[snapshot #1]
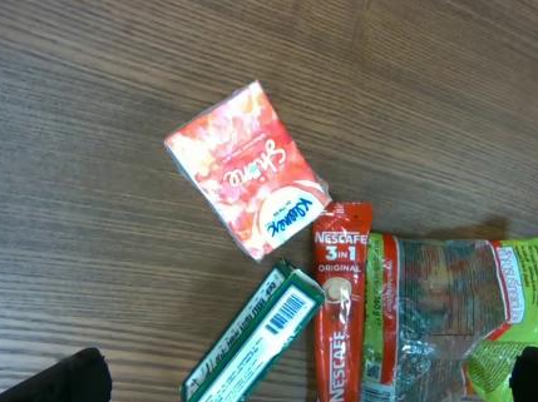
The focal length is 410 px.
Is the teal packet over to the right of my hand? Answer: no
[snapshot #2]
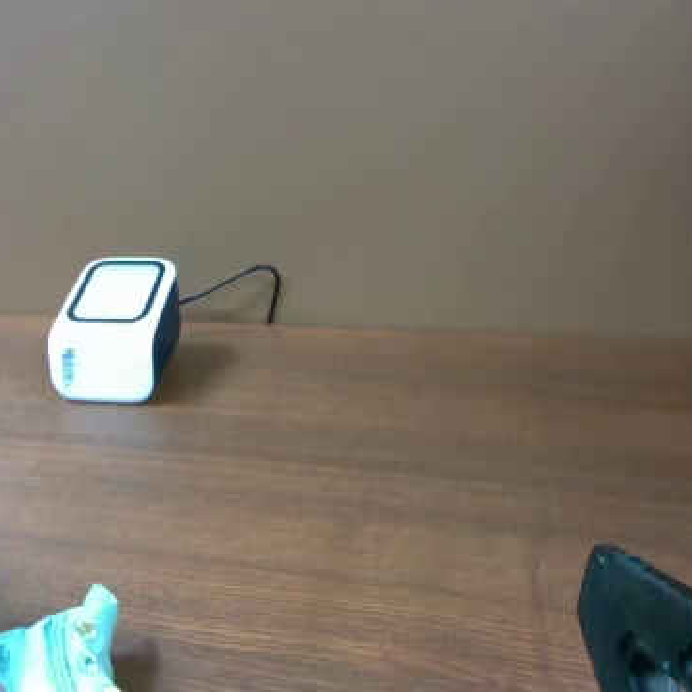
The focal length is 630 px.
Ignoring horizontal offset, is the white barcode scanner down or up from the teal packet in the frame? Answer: up
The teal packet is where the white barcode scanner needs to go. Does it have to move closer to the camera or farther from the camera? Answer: closer
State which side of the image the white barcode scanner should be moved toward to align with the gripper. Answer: right
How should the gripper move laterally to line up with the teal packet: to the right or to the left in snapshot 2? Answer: left
